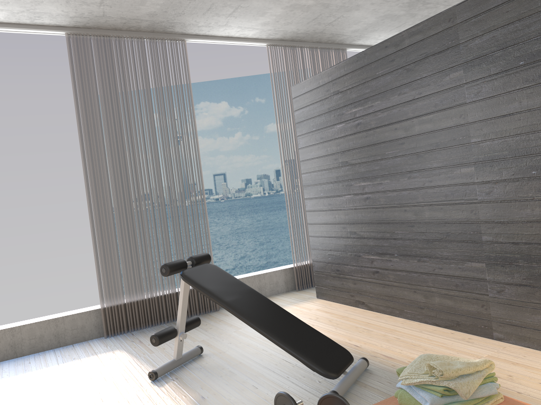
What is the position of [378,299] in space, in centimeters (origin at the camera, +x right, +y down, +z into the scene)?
(90, 81, 391)

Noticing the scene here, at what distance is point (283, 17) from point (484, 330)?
128 inches

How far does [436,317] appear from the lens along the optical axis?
3.38 metres

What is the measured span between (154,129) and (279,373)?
8.65 ft

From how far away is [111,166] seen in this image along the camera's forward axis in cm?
426

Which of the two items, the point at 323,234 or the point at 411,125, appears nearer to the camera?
the point at 411,125

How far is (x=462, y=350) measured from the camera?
2.88 metres

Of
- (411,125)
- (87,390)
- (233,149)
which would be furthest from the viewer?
(233,149)

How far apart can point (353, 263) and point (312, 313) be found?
58 centimetres

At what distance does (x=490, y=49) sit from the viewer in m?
2.78

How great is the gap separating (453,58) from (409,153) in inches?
28.5

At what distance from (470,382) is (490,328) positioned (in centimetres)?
105

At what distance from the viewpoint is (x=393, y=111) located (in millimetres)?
3513

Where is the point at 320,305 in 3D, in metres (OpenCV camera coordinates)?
(0.48, 0.97, 4.43)

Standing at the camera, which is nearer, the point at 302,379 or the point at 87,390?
the point at 302,379

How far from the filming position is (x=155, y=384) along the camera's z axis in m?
2.94

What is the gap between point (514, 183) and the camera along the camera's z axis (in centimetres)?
275

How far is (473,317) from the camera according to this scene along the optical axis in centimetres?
311

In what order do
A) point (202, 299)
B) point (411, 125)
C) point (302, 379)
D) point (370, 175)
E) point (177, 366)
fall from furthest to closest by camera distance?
1. point (202, 299)
2. point (370, 175)
3. point (411, 125)
4. point (177, 366)
5. point (302, 379)

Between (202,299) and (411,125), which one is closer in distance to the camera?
(411,125)

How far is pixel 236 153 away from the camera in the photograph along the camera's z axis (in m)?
33.9

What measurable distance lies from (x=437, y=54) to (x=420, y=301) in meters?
1.77

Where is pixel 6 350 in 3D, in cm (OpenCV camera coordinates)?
(-218, 123, 386)
